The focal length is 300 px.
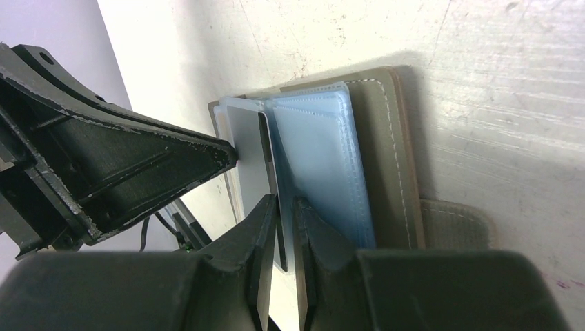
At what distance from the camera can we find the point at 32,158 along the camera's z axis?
134mm

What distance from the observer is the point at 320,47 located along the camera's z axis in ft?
0.354

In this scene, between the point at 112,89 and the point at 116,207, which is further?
the point at 112,89

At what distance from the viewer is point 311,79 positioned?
0.118 metres

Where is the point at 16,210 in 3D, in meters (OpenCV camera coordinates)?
(-0.120, 0.020, 0.130)

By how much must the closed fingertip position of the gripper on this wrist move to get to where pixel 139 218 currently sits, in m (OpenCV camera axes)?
(-0.078, 0.011, 0.011)

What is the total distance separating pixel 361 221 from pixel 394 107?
40 millimetres

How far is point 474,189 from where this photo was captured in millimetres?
79

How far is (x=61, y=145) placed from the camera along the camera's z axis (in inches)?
5.71

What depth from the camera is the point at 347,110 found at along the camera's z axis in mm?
94

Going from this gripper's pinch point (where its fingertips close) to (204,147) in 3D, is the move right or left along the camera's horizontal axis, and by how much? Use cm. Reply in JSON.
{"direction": "left", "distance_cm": 4.6}

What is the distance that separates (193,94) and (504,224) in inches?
8.67

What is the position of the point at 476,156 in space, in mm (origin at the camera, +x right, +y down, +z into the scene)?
(48, -2, 76)

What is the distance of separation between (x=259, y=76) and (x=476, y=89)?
101 mm

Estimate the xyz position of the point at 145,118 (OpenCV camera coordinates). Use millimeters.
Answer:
(-81, -26, 167)

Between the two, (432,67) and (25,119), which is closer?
(432,67)

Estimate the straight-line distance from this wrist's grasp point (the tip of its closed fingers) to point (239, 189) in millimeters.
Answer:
75

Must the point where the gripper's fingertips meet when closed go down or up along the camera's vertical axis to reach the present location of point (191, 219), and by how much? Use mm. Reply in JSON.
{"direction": "down", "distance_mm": 67}

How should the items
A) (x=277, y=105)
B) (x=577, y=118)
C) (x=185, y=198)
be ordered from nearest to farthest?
(x=577, y=118) < (x=277, y=105) < (x=185, y=198)

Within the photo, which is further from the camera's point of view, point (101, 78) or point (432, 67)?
point (101, 78)

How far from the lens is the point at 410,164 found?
9.0 centimetres

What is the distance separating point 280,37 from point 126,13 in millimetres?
295

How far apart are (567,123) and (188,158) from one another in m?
0.158

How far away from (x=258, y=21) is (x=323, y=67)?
46 mm

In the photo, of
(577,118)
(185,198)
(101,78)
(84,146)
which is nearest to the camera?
(577,118)

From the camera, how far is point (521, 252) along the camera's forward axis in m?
0.075

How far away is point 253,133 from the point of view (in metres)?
0.157
